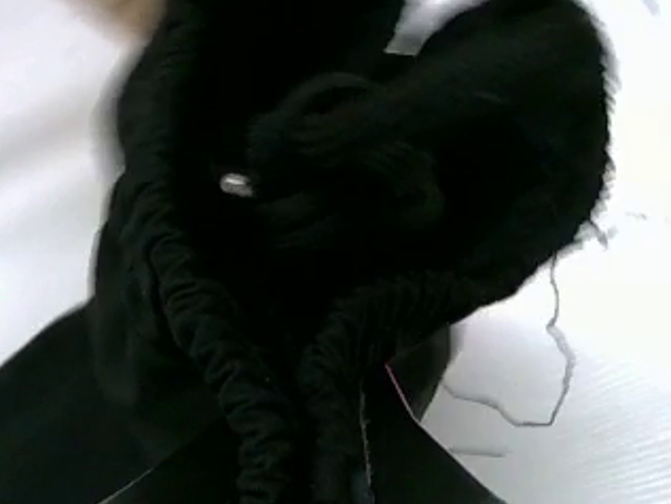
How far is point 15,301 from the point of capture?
0.483 meters

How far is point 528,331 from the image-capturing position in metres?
0.401

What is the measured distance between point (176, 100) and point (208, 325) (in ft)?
0.143

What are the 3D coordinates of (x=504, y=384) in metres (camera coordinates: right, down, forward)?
(0.081, 0.063, 0.399)

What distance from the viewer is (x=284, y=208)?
14.6cm

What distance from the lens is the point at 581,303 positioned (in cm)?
39.8

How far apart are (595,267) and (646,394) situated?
6.4 centimetres

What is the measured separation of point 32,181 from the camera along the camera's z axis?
49.6cm

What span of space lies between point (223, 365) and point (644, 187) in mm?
337

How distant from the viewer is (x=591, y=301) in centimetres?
39.6

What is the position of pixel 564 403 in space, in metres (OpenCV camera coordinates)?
(0.108, 0.071, 0.390)

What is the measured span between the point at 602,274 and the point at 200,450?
334 mm

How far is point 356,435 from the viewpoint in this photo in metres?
0.100

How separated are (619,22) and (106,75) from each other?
0.290 metres

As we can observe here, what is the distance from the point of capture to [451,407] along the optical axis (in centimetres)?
40.4

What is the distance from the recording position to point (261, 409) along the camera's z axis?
107 millimetres

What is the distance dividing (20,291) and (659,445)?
35.1 cm

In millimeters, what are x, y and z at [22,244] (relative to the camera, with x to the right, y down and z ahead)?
(-181, -4, 489)
